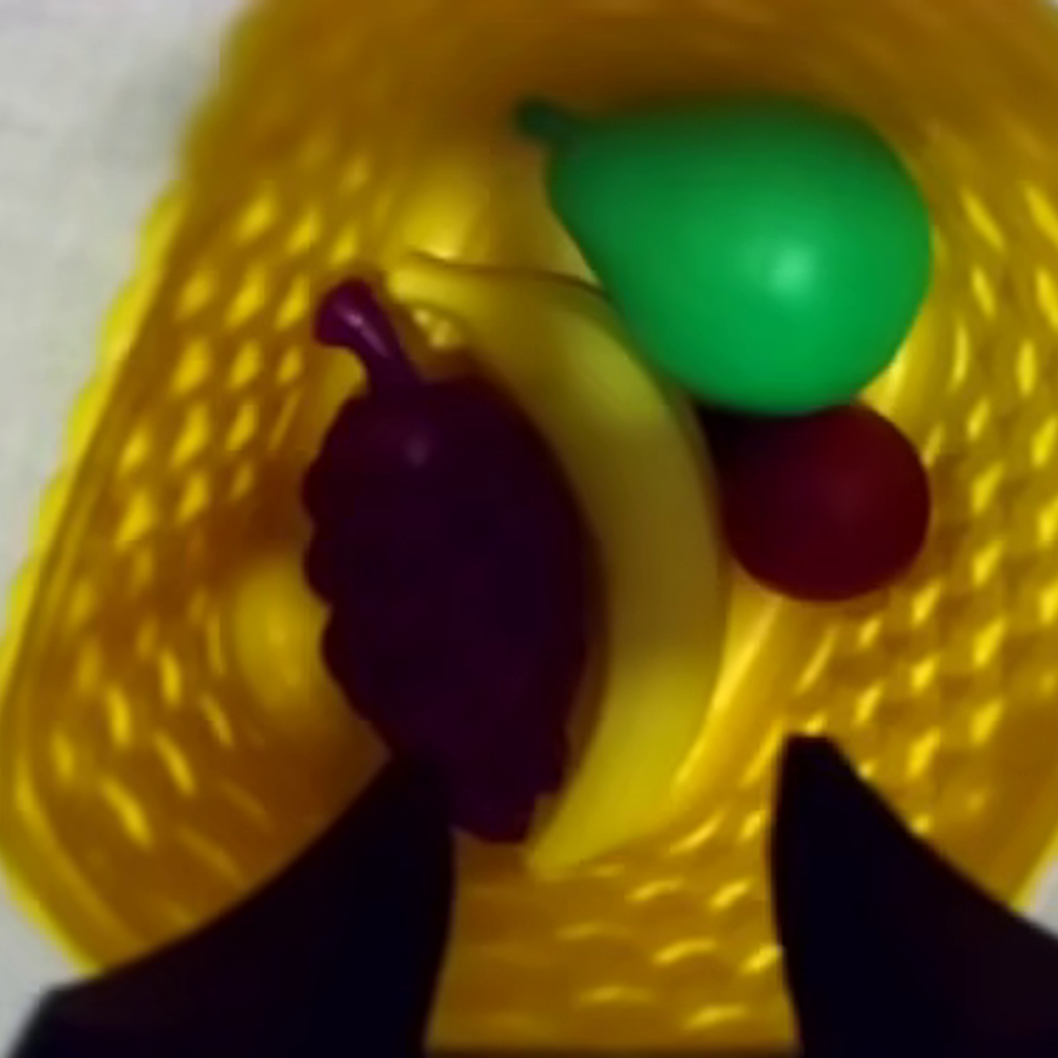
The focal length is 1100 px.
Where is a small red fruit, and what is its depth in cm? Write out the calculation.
Pixel: (825, 502)
Edges: (717, 506), (928, 501)
Apparent size = √((928 - 717)² + (506 - 501)²) = 211 px
Actual size ≈ 4.4 cm
Depth = focal length × actual size / apparent size = 1100 × 4.4 / 211 = 22.9 cm
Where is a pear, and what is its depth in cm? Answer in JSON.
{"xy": [749, 249], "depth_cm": 18.7}
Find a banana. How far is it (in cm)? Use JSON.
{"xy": [640, 536], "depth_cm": 22.2}
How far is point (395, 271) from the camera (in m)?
0.220
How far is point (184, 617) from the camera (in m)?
0.199
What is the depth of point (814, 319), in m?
0.192
